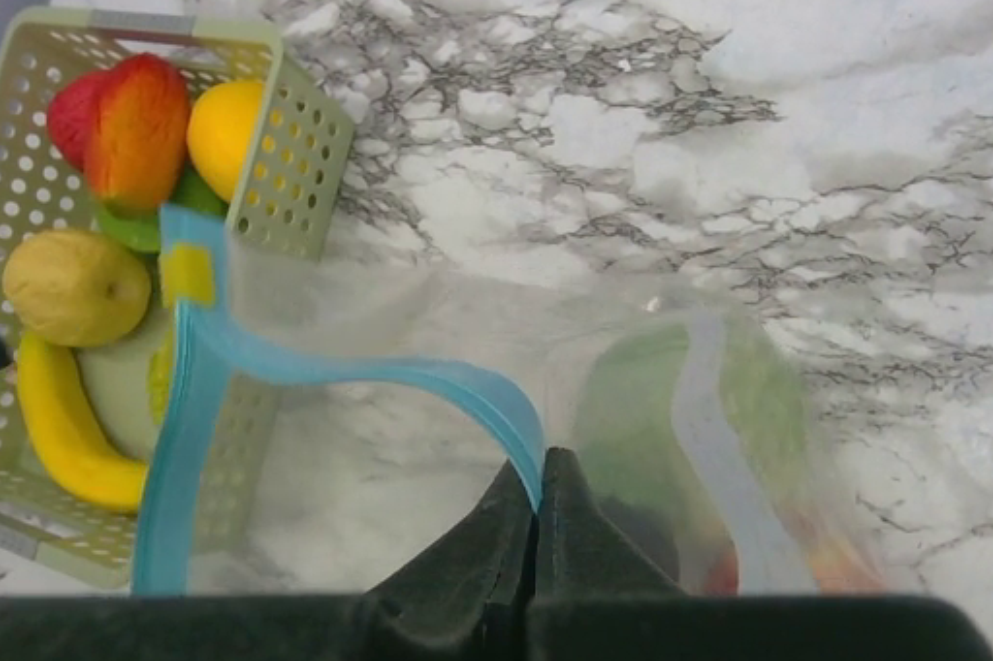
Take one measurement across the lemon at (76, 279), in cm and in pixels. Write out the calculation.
Physical size ≈ 7.0 cm
Edges: (76, 229), (76, 347)
Size in the image = 347 - 229 = 118 px
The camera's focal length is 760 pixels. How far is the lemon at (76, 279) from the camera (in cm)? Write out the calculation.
Distance from the camera = focal length * physical size / size in the image = 760 * 7.0 / 118 = 45.1 cm
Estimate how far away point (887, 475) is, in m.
0.348
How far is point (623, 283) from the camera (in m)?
0.399
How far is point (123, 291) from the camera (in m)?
0.452
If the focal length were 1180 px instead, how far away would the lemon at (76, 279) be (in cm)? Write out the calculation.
Distance from the camera = focal length * physical size / size in the image = 1180 * 7.0 / 118 = 70.0 cm
